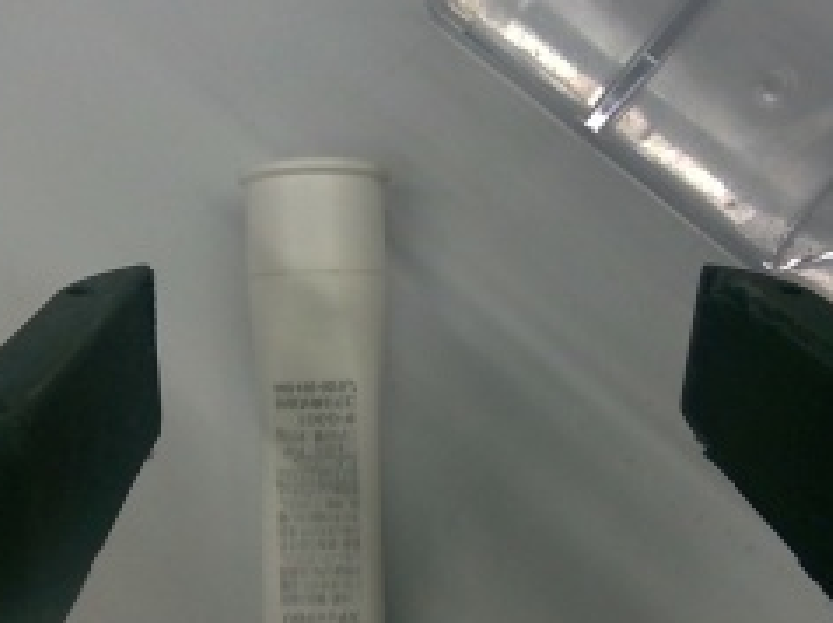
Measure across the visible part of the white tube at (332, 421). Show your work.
True span: about 1.8 cm
Opposite edges: (267, 421), (379, 421)
Apparent span = 379 - 267 = 112 px
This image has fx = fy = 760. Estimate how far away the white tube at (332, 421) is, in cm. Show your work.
Distance = focal length * true span / apparent span = 760 * 1.8 / 112 = 12.2 cm
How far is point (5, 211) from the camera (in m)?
0.156
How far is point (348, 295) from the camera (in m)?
0.123
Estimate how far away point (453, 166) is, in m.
0.148
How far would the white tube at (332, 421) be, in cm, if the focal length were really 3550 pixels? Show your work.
Distance = focal length * true span / apparent span = 3550 * 1.8 / 112 = 57.1 cm
